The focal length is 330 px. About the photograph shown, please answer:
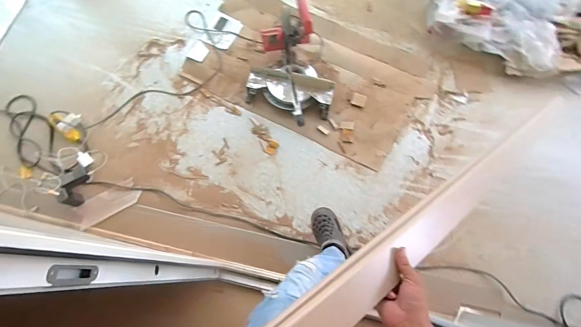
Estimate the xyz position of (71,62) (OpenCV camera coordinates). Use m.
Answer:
(-1.083, -0.501, 1.620)

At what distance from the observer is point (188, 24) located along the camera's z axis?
1.68m

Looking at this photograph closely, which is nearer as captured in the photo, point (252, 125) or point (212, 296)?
point (212, 296)

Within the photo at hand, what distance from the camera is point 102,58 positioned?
163.7cm

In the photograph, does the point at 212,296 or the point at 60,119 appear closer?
the point at 212,296

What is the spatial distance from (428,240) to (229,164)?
1.08 m

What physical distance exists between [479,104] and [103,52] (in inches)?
74.12

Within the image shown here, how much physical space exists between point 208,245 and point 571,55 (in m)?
1.91

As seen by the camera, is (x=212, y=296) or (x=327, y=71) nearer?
(x=212, y=296)

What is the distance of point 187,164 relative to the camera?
1567 millimetres

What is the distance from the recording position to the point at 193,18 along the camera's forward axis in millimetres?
1684

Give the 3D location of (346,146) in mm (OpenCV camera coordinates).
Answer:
(265, -80, 1558)

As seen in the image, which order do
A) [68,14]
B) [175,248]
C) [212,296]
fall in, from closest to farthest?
1. [212,296]
2. [175,248]
3. [68,14]

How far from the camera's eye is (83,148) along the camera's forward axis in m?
1.56

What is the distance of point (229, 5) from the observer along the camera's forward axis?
1.71 meters

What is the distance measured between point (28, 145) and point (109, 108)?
0.42 m

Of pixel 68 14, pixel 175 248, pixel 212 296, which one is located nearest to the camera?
pixel 212 296

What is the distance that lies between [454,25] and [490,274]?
1.13m

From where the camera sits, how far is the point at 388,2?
5.477 ft

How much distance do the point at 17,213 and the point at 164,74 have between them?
93.1 centimetres

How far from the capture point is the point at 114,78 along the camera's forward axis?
163.4 cm

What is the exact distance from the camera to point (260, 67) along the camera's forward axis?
1.64 metres

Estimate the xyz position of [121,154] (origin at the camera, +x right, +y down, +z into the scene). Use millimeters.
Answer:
(-811, -45, 1572)
